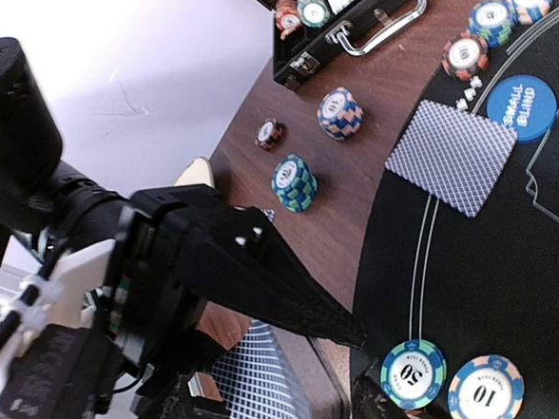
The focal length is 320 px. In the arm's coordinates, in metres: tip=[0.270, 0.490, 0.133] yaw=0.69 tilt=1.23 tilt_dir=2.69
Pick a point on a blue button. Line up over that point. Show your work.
Blue button: pixel (522, 103)
Going straight down, the gripper lands at: (296, 395)
Offset right in the picture ~ 0.124 m
Offset up in the picture ~ 0.134 m
Picture right, in the arm's axes = (cos(yaw), sin(yaw)) = (cos(0.69), sin(0.69)) = (0.771, 0.637)
Picture up, in the arm's axes = (-sin(yaw), cos(yaw)) = (-0.637, 0.771)
Move = offset right * picture right + offset up * picture up = 0.124 * (0.771, 0.637) + 0.134 * (-0.637, 0.771) = (0.010, 0.182) m
New position = tip + move = (0.270, 0.490) + (0.010, 0.182) = (0.280, 0.672) m
Distance to move = sqrt(0.010**2 + 0.182**2) = 0.182 m
Lined up before moving (within 0.02 m)? 0.182 >= 0.02, so no
